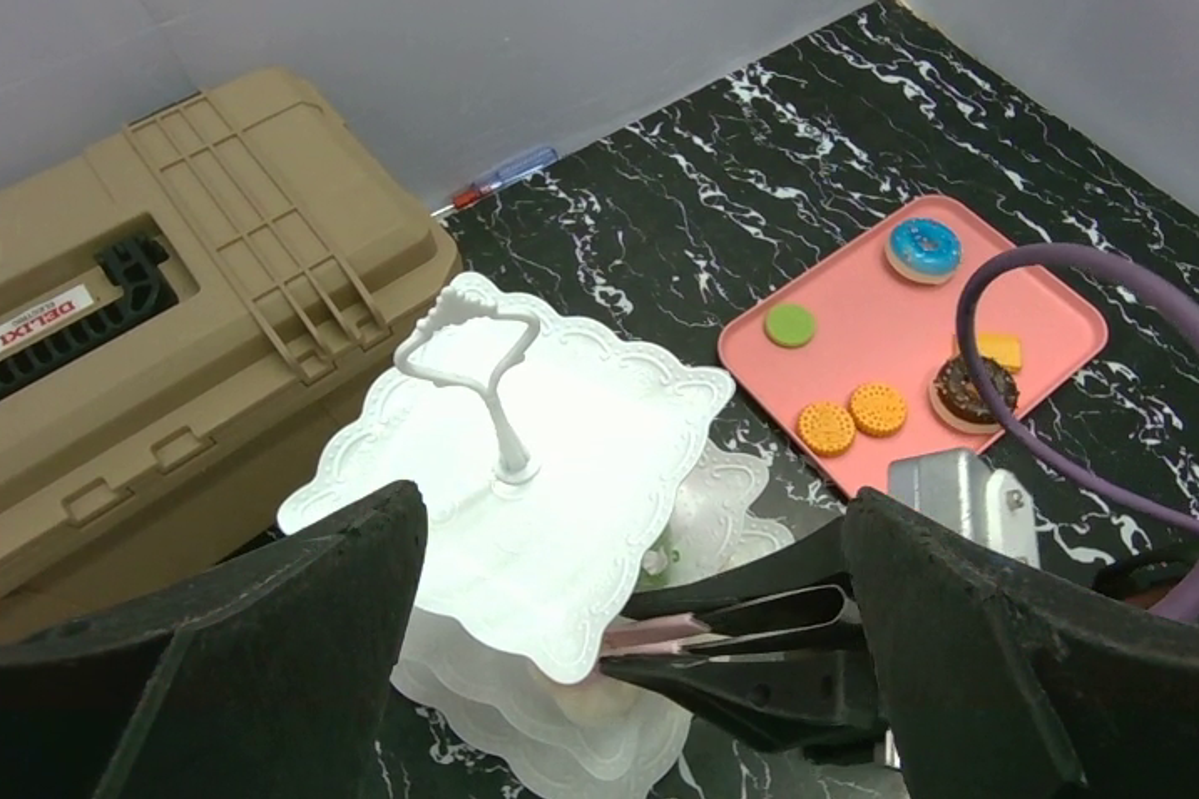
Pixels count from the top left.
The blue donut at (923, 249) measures 2.7in across.
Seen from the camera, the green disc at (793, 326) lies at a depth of 25.4in.
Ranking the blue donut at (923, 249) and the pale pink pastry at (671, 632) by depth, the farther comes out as the blue donut.
